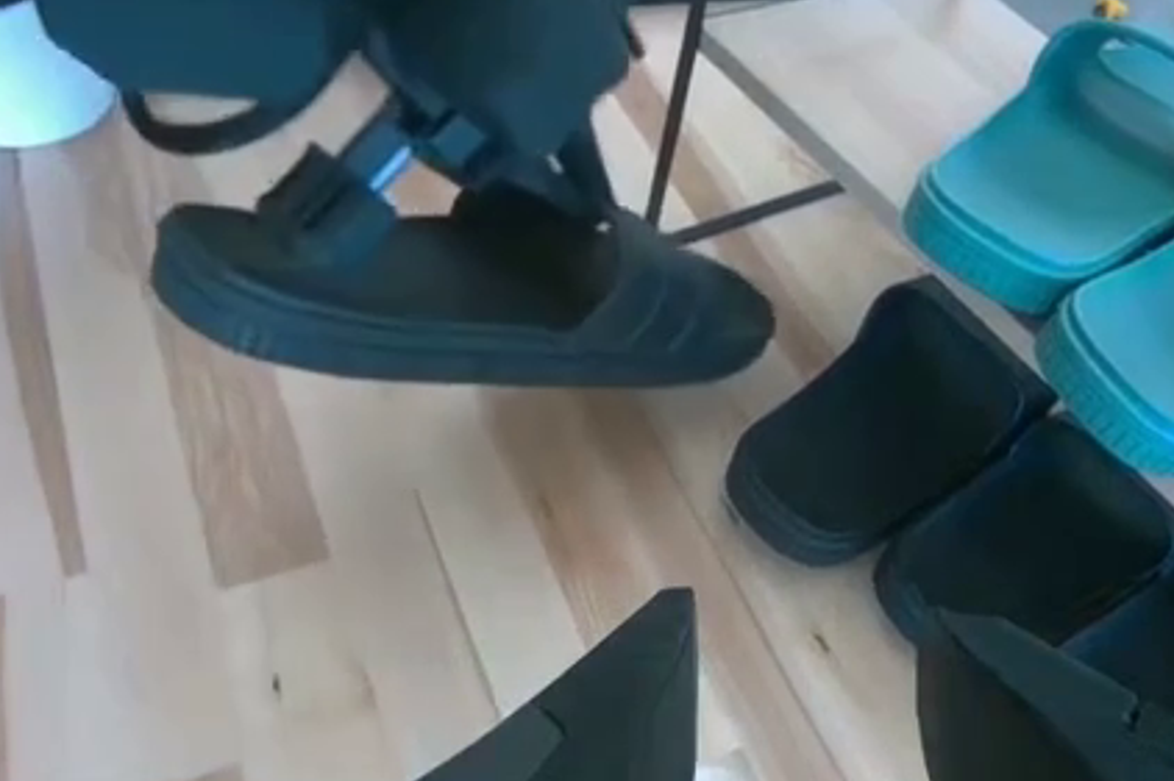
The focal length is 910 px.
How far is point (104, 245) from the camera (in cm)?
46.5
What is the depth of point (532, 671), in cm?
38.4
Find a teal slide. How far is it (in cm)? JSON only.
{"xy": [1142, 118], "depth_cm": 40.5}
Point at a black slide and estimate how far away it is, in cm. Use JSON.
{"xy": [925, 401], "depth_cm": 47.5}
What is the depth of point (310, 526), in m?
0.400
